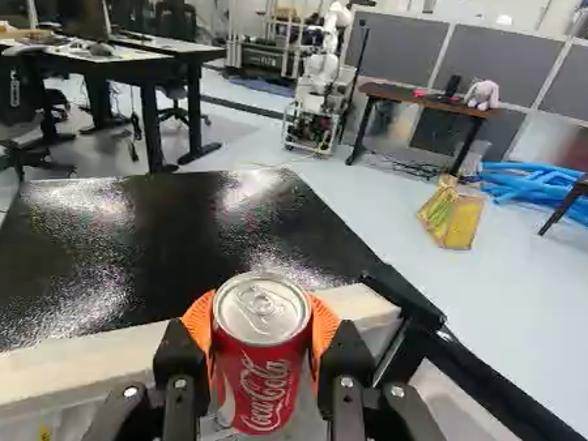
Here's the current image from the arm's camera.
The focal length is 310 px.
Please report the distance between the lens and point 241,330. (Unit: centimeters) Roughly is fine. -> 15 centimeters.
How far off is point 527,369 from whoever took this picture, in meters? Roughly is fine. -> 1.33 meters.
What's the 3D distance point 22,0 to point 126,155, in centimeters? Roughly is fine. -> 115 centimeters.
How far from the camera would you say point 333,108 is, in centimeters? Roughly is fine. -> 305 centimeters.
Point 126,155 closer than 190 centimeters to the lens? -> No.
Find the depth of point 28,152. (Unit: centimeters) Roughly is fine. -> 196 centimeters.
